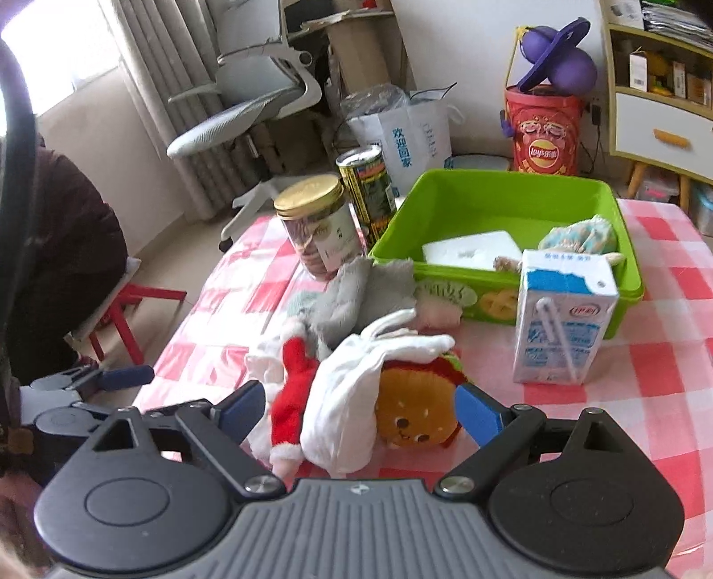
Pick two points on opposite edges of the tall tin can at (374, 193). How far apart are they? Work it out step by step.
Physical size ≈ 4.8 cm
Edges: (352, 202), (392, 188)
Apparent size = √((392 - 352)² + (202 - 188)²) = 42 px
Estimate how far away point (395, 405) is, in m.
0.196
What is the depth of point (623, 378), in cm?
20.7
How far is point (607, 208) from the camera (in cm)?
28.8
